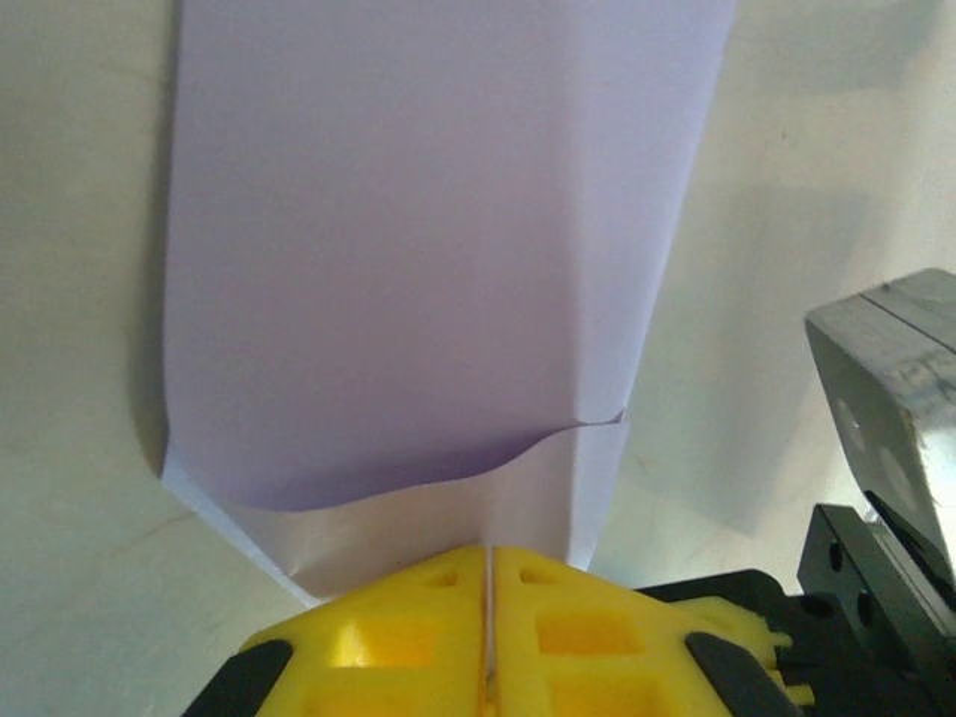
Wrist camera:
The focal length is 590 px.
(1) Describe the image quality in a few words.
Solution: Slightly soft and grainy, with uneven light.
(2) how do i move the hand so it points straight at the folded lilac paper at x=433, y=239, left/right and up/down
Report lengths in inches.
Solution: 0.3 inches left, then 2.0 inches up.
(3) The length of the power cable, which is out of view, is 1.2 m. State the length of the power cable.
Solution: The power cable is 1.2 m long.
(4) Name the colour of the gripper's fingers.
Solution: The gripper's fingers are yellow.
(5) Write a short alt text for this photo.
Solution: A robot gripper holds the edge of a folded sheet of paper over a pale surface.
